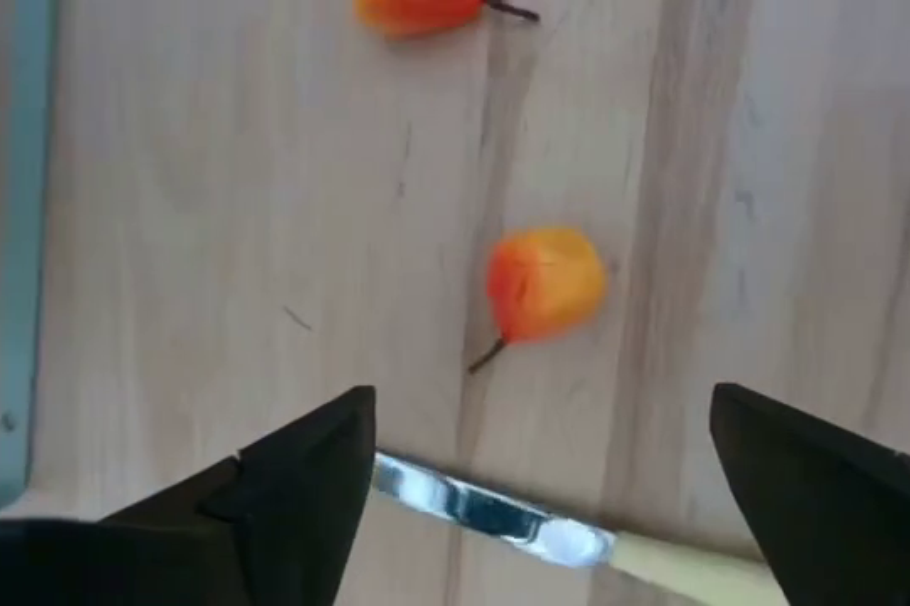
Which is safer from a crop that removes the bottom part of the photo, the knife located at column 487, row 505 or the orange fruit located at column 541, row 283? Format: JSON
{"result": "the orange fruit"}
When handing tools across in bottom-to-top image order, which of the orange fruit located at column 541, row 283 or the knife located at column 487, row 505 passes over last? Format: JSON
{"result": "the orange fruit"}
